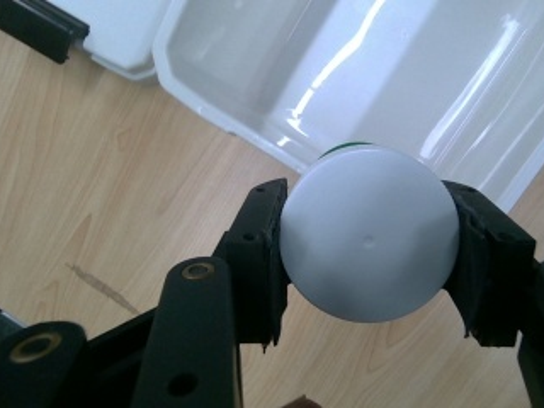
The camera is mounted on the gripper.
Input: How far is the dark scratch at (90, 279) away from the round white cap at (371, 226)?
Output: 33.1 centimeters.
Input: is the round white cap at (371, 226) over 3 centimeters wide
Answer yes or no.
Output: Yes.
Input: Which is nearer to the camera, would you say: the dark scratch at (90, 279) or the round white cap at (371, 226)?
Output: The round white cap.
